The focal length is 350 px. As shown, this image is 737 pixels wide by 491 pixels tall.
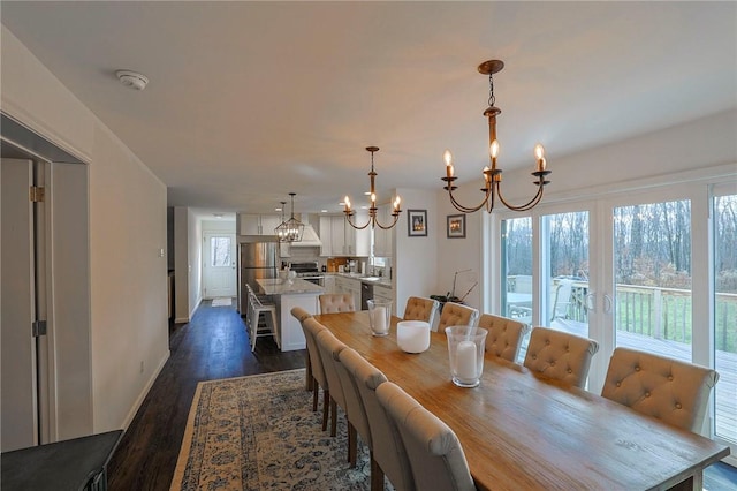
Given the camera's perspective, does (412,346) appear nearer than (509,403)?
No

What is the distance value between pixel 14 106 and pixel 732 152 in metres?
3.93

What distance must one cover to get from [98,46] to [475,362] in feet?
7.37

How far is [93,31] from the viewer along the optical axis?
1.37 m

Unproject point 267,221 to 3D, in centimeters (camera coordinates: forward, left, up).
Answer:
(824, 239, 56)

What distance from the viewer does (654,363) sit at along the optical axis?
161 cm

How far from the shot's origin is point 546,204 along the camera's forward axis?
375 centimetres

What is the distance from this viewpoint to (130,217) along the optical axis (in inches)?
120

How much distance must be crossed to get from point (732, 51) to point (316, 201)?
5447 mm

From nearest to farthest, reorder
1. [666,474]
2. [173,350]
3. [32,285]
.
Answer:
[666,474] < [32,285] < [173,350]

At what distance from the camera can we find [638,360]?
168cm

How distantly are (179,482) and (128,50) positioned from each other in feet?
7.85

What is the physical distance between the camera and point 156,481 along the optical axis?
2.16 meters

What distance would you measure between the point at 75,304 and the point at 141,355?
155 cm

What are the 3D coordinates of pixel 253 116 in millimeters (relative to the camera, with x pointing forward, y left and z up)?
(2279, 752, 843)

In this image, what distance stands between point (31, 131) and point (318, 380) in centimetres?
235

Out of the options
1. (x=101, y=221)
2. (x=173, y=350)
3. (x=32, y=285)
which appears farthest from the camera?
(x=173, y=350)

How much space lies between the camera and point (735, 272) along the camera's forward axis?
2.42 m

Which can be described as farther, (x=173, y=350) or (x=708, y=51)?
(x=173, y=350)

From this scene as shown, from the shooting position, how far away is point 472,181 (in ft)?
15.4

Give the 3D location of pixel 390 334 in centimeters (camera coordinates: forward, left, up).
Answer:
(287, -19, -74)

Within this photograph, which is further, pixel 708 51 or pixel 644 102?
pixel 644 102

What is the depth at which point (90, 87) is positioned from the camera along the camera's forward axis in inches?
72.0
